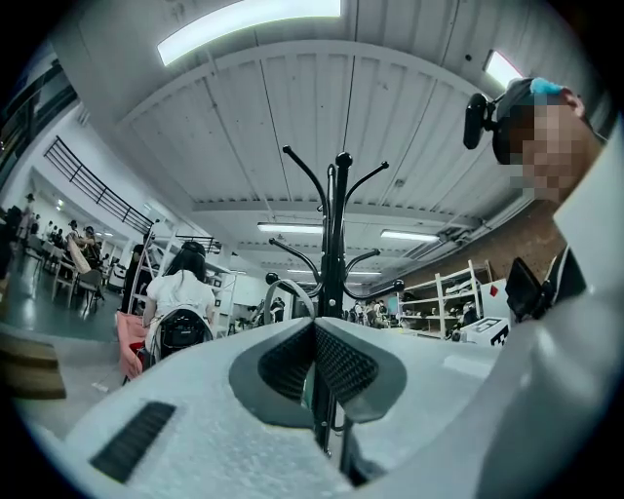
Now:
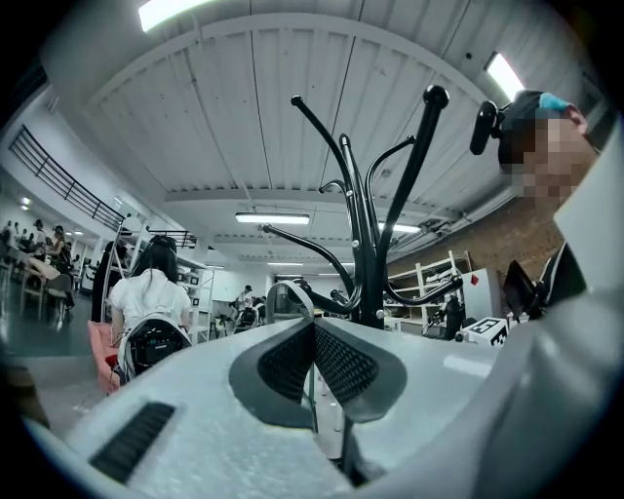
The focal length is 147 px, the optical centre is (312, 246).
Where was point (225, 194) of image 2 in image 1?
[248, 205]
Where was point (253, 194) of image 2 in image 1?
[273, 205]
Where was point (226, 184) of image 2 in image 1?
[249, 196]
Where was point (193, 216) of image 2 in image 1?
[219, 225]
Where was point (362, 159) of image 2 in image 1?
hidden
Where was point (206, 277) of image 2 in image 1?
[228, 280]
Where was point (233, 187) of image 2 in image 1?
[255, 199]
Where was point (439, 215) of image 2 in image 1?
[457, 223]
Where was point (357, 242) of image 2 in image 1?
[324, 254]
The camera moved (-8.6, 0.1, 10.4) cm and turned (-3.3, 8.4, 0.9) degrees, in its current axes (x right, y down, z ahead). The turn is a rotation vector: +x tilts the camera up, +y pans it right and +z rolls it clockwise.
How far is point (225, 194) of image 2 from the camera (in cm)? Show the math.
In image 1: (248, 205)
Lens distortion: too large to triangulate
Depth by eye ≈ 199.4 cm
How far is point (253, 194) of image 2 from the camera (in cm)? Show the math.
In image 1: (273, 205)
Lens distortion: small
Corrected for the turn = (273, 205) rotated by (3.3, -8.4, -0.9) degrees = (247, 194)
Disparity in x = 247 - 253 = -6 px, too small to triangulate
Depth by eye ≈ 204.6 cm
